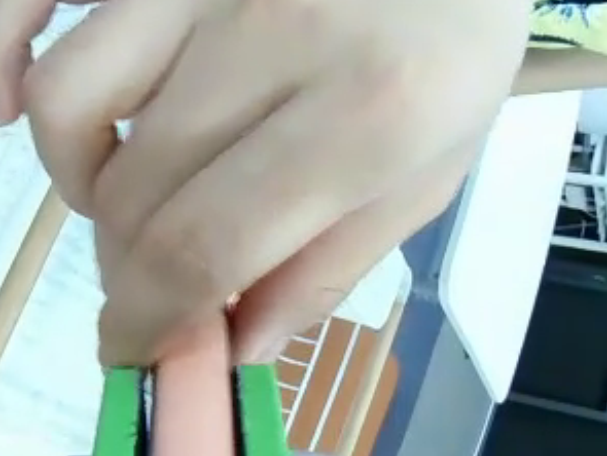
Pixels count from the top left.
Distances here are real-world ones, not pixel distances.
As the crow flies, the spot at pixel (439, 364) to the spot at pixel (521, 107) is 8.3 ft.
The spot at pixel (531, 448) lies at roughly 15.1 ft from the camera.
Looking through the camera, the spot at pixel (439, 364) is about 12.2 ft away.
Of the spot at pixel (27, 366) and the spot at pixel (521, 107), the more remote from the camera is the spot at pixel (521, 107).
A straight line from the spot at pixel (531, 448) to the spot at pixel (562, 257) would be 4.4 ft long.
